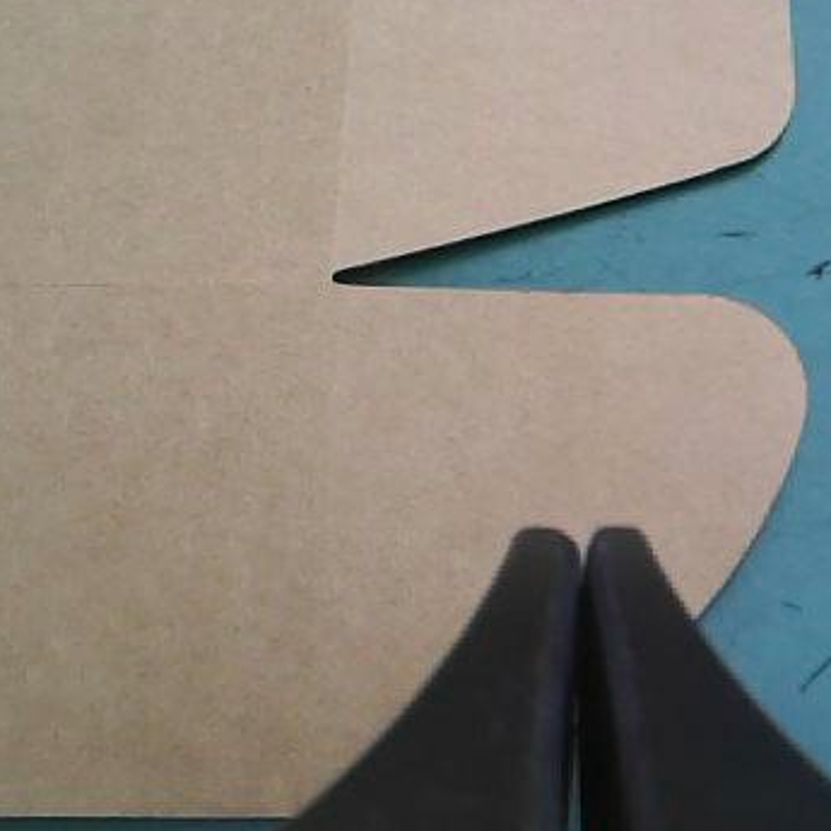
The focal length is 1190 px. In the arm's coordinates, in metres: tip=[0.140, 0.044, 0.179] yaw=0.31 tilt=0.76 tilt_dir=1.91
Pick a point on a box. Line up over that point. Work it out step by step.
Box: pixel (157, 261)
Where the gripper would land: (579, 695)
Error right in the image ≈ -0.089 m
Error up in the image ≈ 0.083 m
Image right, in the arm's axes = (cos(yaw), sin(yaw)) = (cos(0.31), sin(0.31)) = (0.952, 0.305)
Image up, in the arm's axes = (-sin(yaw), cos(yaw)) = (-0.305, 0.952)
Move = error right * image right + error up * image up = -0.089 * (0.952, 0.305) + 0.083 * (-0.305, 0.952) = (-0.110, 0.052) m
New position = tip + move = (0.140, 0.044) + (-0.110, 0.052) = (0.030, 0.096) m
Length of the move = sqrt((-0.110)^2 + 0.052^2) = 0.122 m
Lined up to begin with (within 0.02 m)? 0.122 >= 0.02, so no
